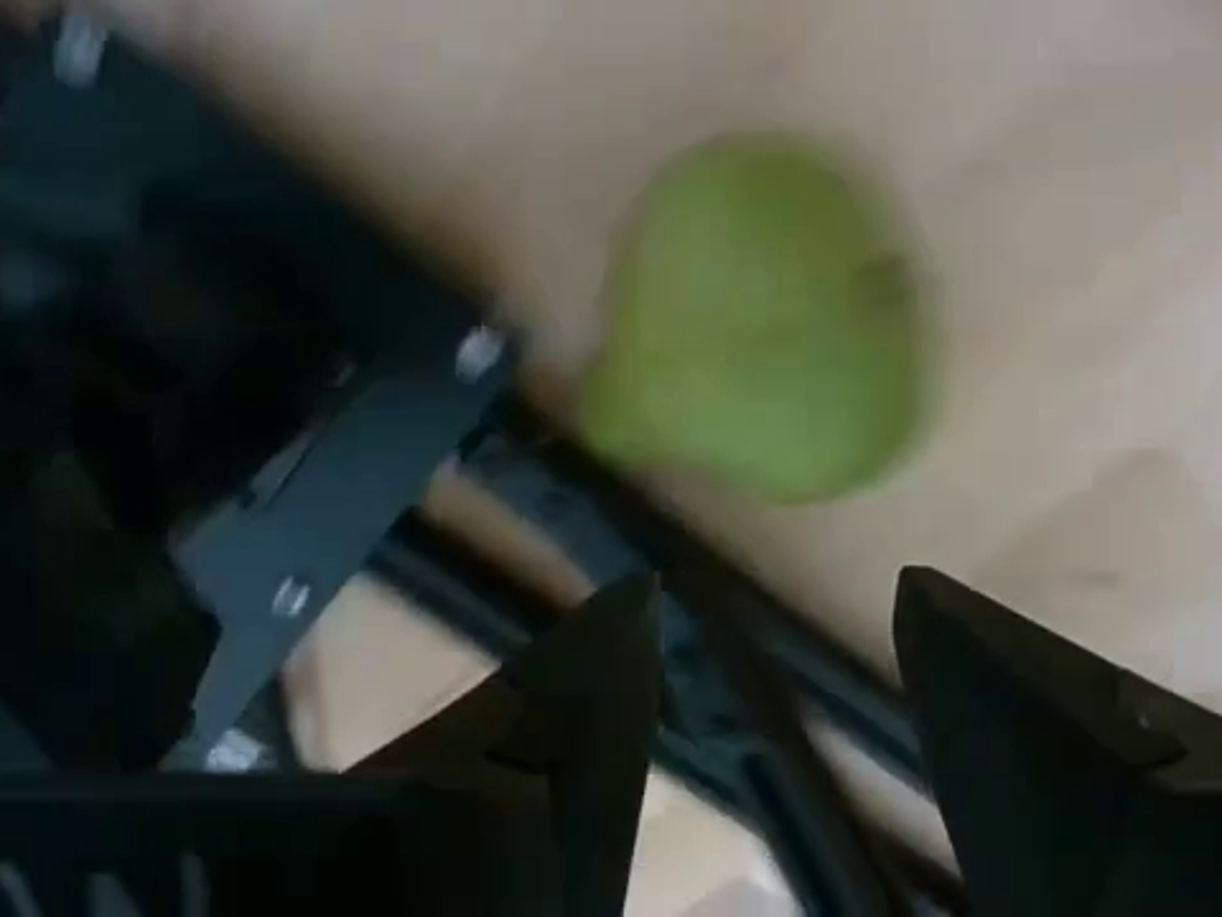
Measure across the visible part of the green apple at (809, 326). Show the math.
Real size ~ 8.4 cm
Edge pixels: (609, 276), (920, 354)
Apparent size = sqrt((920 - 609)**2 + (354 - 276)**2) = 321 px
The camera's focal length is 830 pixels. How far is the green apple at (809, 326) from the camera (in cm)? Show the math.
Depth = focal length * real size / apparent size = 830 * 8.4 / 321 = 21.7 cm
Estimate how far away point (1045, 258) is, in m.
0.22
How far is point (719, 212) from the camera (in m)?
0.20
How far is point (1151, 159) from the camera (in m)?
0.21
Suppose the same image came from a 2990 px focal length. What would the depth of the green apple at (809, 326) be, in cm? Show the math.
Depth = focal length * real size / apparent size = 2990 * 8.4 / 321 = 78.2 cm
